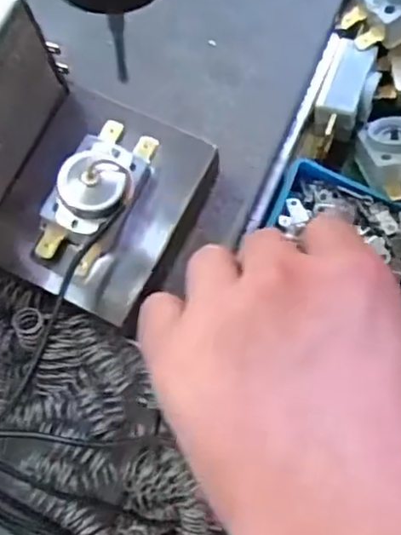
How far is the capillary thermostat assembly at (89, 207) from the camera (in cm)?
24.5
